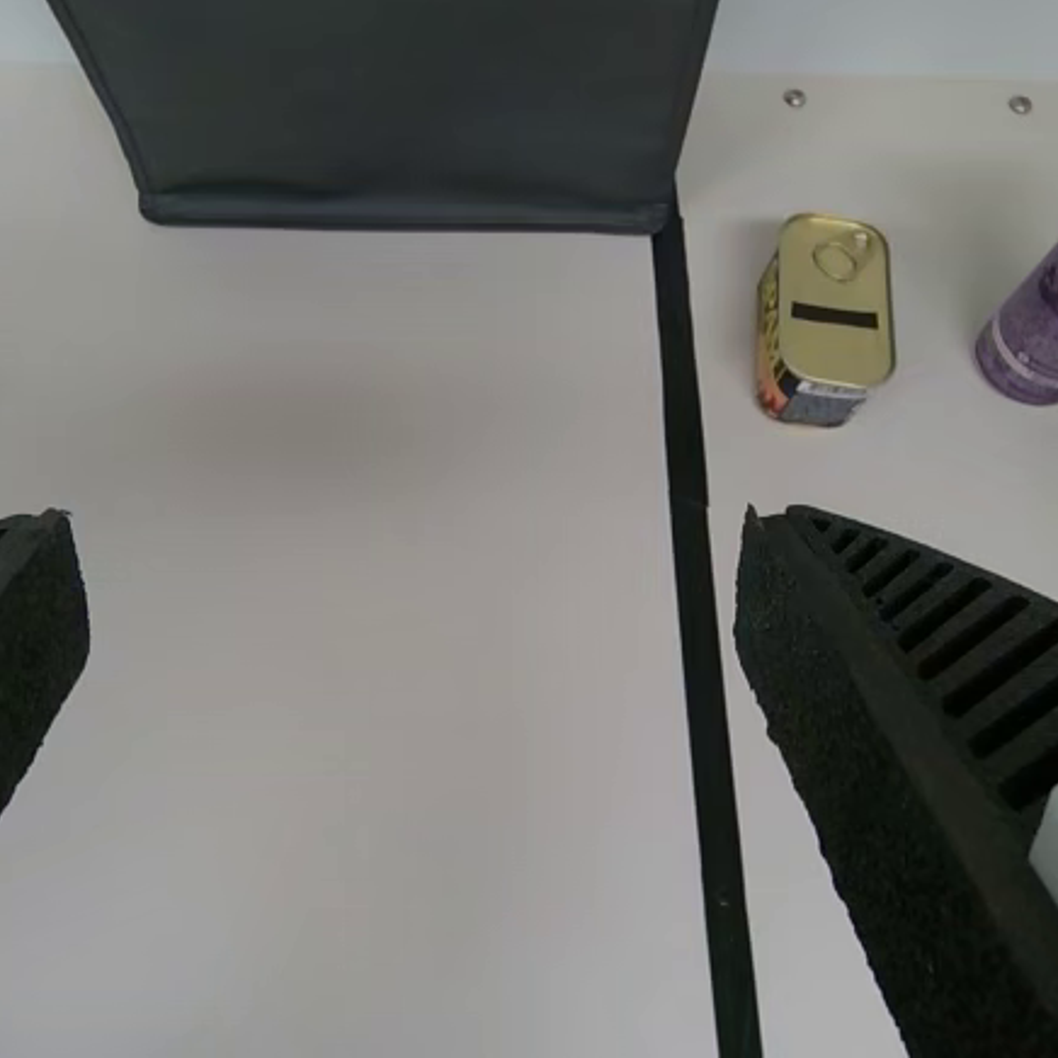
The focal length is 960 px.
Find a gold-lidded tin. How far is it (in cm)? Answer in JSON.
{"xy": [826, 292], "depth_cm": 46.8}
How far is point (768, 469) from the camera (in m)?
0.478
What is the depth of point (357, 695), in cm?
42.8
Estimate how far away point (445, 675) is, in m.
0.432
